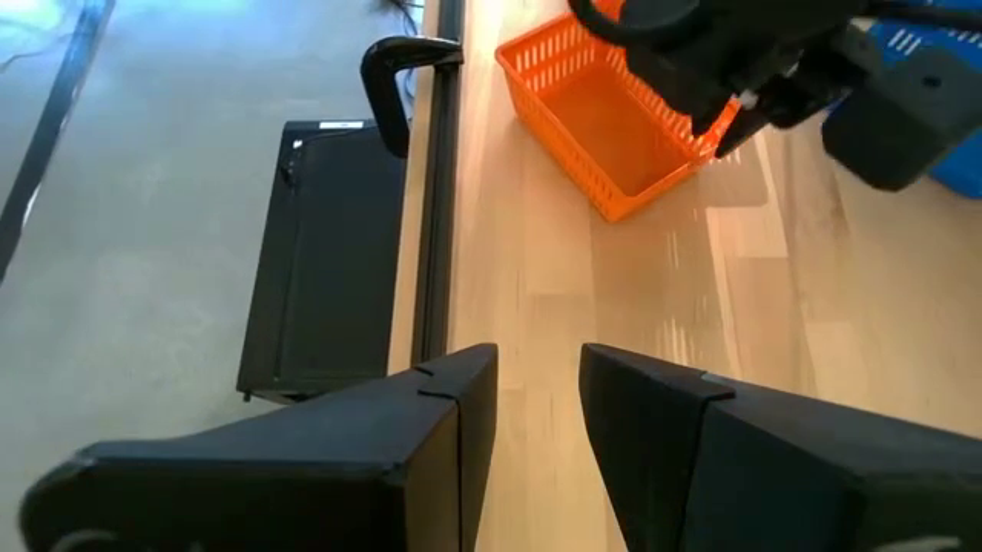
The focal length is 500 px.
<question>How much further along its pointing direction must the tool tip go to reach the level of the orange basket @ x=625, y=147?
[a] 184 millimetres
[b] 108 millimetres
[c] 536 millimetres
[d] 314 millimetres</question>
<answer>[d] 314 millimetres</answer>
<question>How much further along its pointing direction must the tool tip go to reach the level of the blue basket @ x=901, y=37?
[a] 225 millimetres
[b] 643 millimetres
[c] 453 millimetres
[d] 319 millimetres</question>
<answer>[d] 319 millimetres</answer>
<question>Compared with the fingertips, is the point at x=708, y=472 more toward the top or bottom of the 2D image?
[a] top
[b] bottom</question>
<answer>[b] bottom</answer>
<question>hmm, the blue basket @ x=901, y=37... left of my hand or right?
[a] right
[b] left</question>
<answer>[a] right</answer>
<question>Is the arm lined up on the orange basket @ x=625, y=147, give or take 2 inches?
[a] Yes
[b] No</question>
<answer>[b] No</answer>
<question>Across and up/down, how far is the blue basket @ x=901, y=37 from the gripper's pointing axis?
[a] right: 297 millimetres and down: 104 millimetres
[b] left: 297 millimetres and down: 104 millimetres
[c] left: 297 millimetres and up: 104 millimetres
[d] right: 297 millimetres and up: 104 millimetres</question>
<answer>[d] right: 297 millimetres and up: 104 millimetres</answer>
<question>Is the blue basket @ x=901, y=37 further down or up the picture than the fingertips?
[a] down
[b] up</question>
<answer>[b] up</answer>
